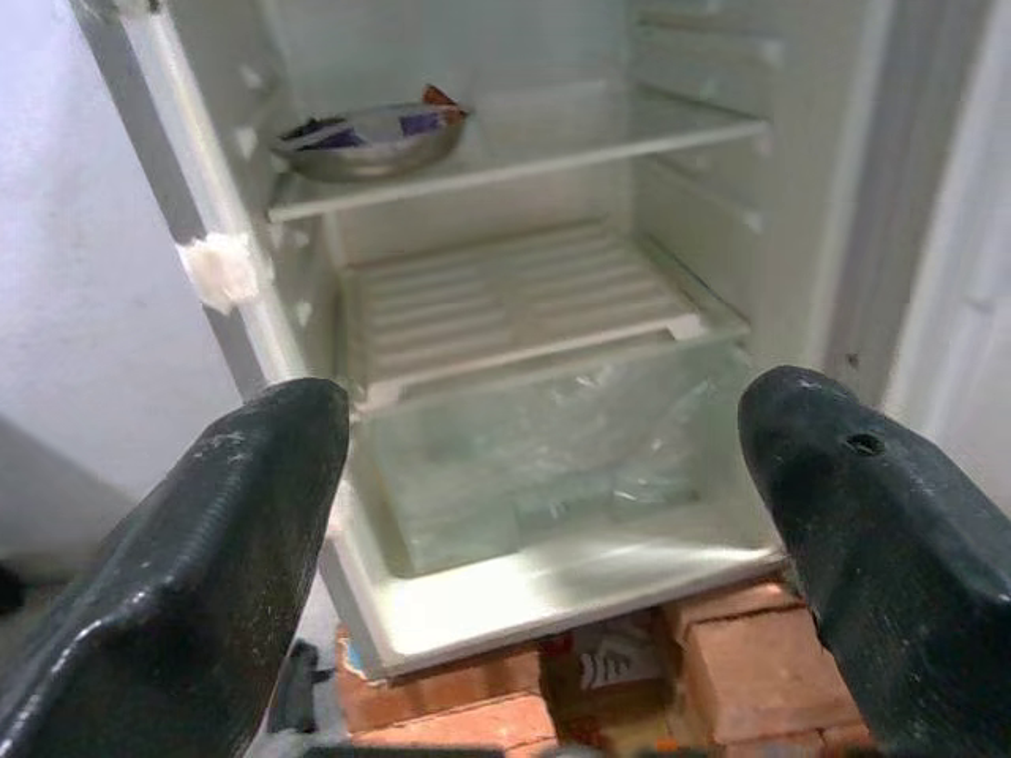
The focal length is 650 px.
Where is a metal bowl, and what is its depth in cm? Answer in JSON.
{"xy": [373, 139], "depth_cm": 47.5}
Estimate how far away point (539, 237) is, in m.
0.759
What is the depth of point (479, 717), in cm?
65.5
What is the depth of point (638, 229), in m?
0.775
